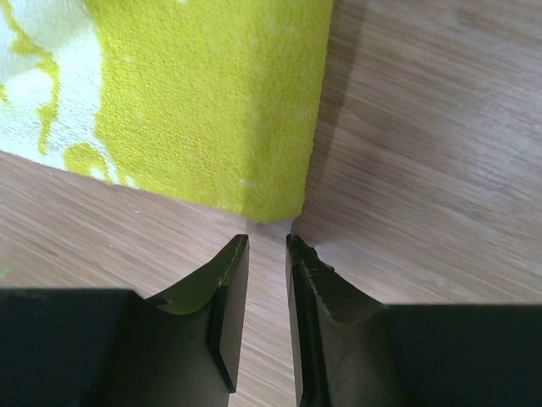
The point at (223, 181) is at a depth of 13.3 cm.
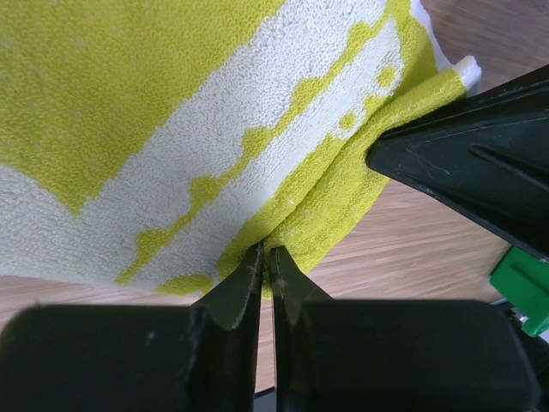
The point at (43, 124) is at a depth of 7.6 cm.
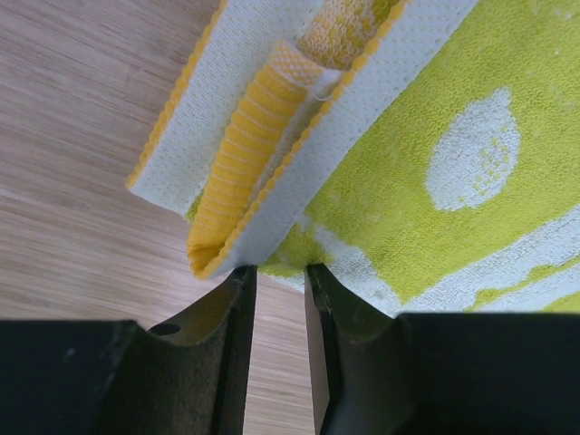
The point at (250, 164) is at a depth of 11.4 cm.
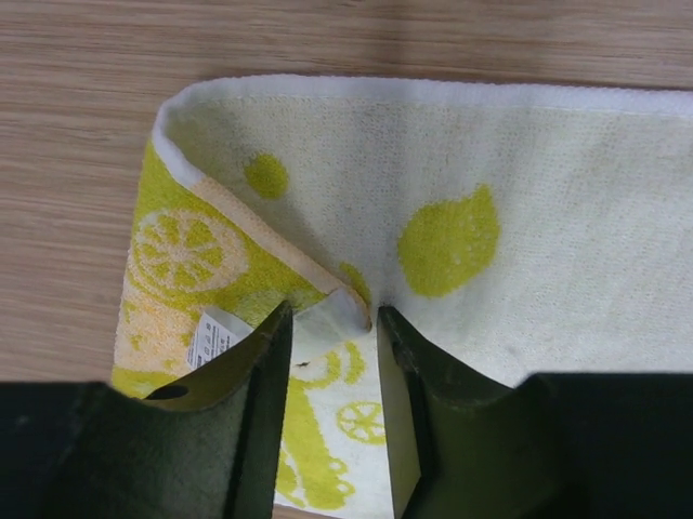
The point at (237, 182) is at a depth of 12.6 cm.
